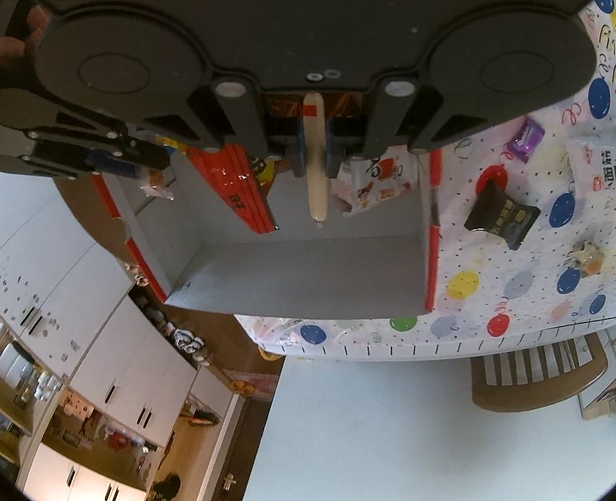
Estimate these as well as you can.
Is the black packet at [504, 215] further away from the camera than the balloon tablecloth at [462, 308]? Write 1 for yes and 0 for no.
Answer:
0
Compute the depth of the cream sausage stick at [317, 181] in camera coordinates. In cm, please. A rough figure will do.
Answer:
around 14 cm
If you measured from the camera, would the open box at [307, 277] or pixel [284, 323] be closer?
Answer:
the open box at [307, 277]
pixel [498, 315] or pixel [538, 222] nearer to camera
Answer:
pixel [538, 222]
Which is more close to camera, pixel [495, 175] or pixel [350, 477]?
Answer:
pixel [495, 175]
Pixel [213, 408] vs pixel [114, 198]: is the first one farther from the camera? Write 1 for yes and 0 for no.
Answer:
1
